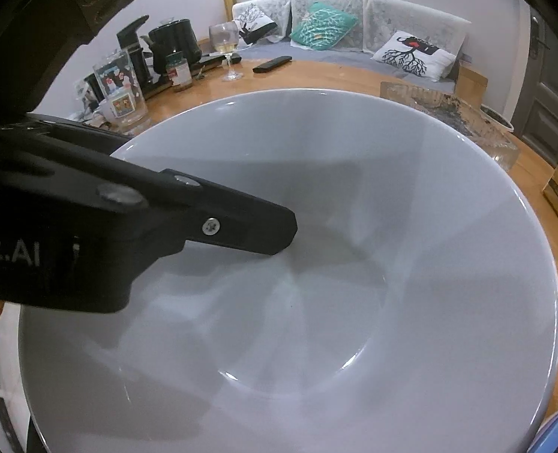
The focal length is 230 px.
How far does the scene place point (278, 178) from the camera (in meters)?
0.10

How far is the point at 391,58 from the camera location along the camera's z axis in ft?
2.90

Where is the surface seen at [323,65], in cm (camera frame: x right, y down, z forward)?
(10.6, -39.2, 45.2)

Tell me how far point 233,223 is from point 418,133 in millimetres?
72

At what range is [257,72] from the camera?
1.410 feet

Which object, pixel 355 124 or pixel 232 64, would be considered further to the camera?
pixel 232 64

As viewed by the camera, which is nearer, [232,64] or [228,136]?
[228,136]

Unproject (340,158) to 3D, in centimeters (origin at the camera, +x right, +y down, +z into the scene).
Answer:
(2.5, -2.9, 9.1)

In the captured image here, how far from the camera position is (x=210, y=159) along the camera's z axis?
0.09 metres

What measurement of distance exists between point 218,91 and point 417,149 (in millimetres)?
408

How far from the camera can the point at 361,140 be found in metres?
0.08

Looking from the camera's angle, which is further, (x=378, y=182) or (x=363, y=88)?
(x=363, y=88)

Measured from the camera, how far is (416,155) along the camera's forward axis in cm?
7.2

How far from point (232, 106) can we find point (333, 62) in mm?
1116

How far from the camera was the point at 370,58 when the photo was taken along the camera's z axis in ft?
3.20

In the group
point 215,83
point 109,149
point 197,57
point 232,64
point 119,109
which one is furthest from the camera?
point 232,64

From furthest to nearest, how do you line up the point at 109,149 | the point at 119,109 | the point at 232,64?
the point at 232,64 → the point at 119,109 → the point at 109,149

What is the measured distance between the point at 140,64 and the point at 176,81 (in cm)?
13.6

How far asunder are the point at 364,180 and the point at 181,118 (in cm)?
7.8

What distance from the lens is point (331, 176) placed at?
0.318 ft

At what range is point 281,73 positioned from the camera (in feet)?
1.35

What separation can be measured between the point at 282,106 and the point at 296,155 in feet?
0.07

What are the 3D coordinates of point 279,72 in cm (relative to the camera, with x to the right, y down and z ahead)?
(0.3, -33.1, 41.6)
